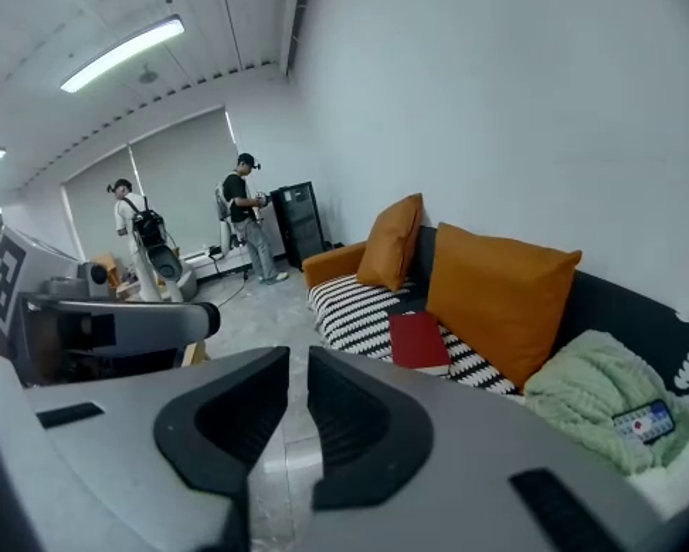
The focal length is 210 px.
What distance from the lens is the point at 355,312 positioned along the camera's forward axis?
3.386ft

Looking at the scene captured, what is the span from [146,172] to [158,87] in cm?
128.7

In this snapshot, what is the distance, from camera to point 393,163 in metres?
1.185

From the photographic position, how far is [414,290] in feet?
3.680

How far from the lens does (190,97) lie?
6.154 ft

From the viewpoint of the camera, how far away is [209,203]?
262.2 cm

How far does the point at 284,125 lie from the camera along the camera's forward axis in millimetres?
2458

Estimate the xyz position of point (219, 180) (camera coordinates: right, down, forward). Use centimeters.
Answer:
(-179.1, -135.6, 255.0)

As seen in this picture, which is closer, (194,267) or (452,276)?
(452,276)

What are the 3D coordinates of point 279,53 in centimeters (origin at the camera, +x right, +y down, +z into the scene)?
(-72.9, -296.5, 186.8)

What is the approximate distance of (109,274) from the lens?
84.55 inches

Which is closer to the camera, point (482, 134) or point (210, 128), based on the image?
point (482, 134)

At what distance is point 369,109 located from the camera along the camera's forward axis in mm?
1140

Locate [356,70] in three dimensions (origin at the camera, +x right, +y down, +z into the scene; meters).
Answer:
(0.142, -1.310, 1.031)

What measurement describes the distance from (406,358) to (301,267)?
206.2 centimetres

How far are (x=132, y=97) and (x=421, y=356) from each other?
153.67 inches

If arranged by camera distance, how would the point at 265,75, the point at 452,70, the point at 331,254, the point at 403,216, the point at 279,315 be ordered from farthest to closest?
1. the point at 265,75
2. the point at 279,315
3. the point at 331,254
4. the point at 403,216
5. the point at 452,70

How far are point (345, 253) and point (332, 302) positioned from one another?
1.226 ft

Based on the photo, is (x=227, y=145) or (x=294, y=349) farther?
(x=227, y=145)

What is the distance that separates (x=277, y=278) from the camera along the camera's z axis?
2478mm

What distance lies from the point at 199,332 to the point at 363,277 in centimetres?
110.6

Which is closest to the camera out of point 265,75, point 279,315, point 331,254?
point 331,254

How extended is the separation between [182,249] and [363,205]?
2.847m
